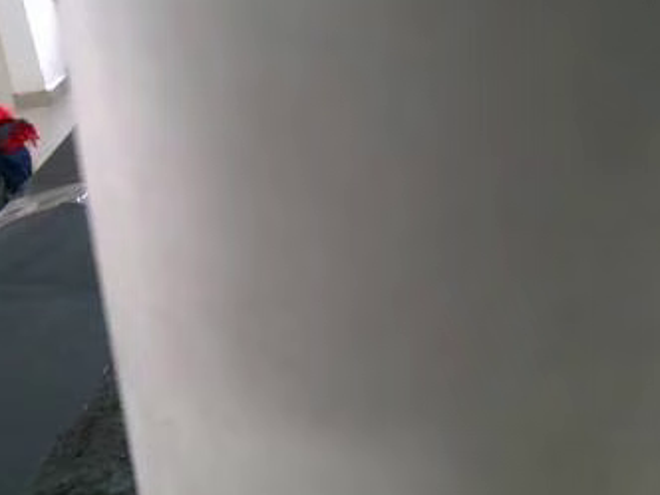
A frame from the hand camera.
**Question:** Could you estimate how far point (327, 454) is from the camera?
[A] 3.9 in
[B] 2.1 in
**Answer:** [B]

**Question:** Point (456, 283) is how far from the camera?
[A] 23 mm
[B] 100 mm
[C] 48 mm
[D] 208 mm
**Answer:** [C]

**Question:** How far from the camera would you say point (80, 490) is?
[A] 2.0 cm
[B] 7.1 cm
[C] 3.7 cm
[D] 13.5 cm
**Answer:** [B]

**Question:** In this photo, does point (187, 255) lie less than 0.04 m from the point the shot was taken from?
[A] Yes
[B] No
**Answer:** [B]

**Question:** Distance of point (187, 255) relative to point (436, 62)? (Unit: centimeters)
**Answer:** 2.0 cm

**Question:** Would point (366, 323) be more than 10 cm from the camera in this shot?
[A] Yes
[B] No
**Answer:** [B]

